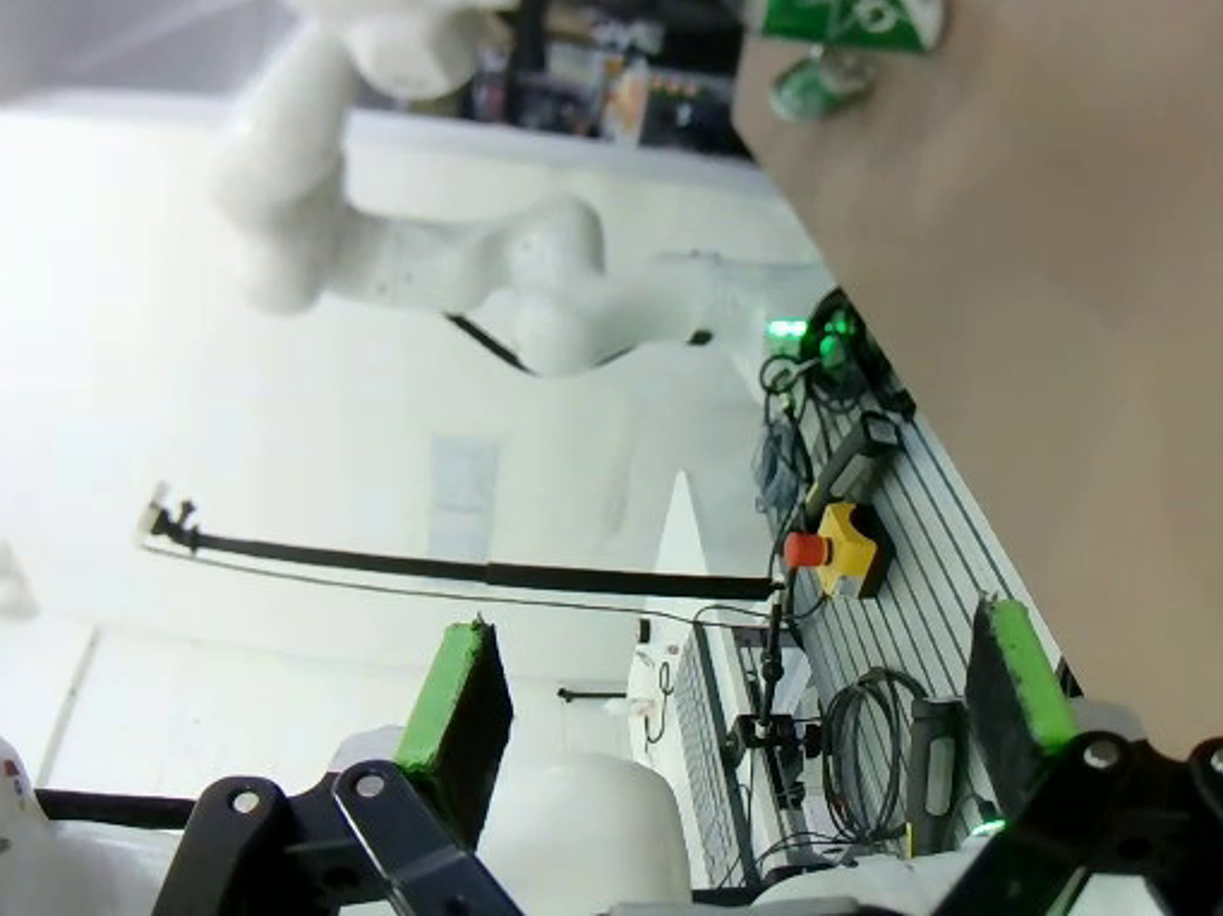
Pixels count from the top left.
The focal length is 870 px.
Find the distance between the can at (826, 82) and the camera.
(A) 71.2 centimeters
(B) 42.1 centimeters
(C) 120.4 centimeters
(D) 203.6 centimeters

(A)

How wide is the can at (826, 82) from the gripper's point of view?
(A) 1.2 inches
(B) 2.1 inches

(B)

